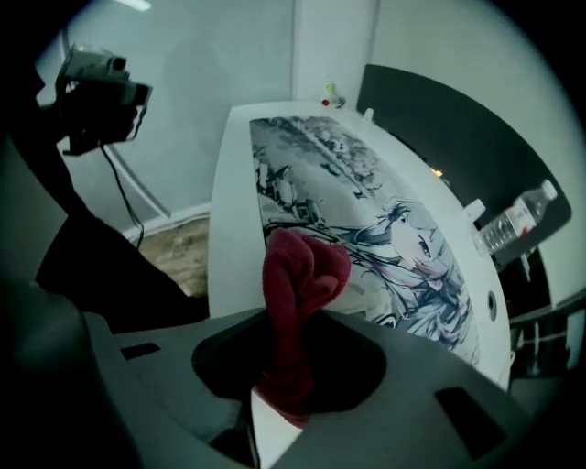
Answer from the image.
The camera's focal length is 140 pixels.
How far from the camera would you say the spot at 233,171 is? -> Approximately 22.8cm.
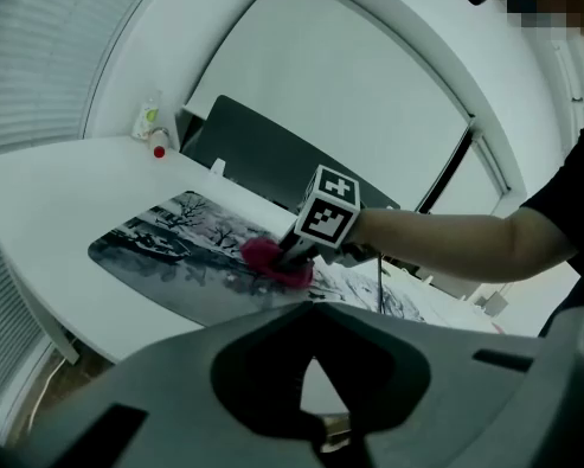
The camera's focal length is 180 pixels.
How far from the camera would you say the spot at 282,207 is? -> Approximately 67.5cm.
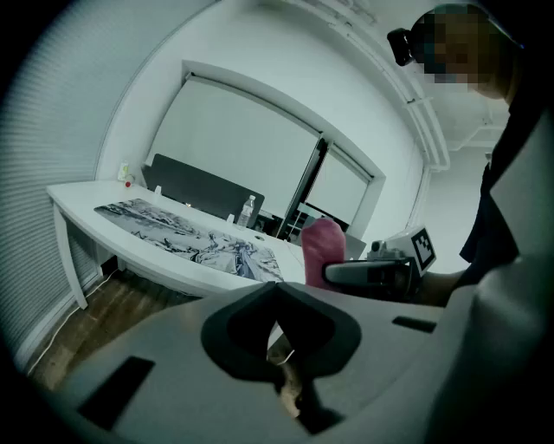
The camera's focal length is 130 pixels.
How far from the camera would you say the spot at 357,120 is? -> Approximately 94.8cm.
